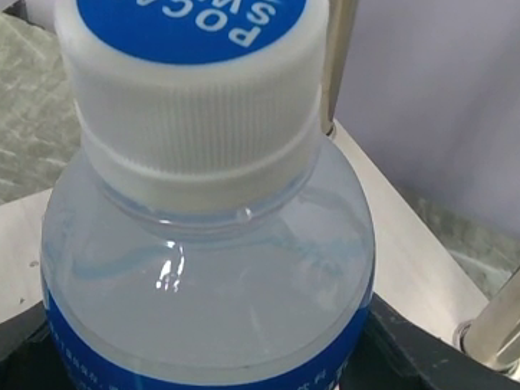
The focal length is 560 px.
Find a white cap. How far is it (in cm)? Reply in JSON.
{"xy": [191, 25], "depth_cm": 5.4}
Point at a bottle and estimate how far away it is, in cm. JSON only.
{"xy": [209, 249], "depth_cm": 7.7}
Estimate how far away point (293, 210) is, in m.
0.084
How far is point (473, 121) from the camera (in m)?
0.377
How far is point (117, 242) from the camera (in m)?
0.079
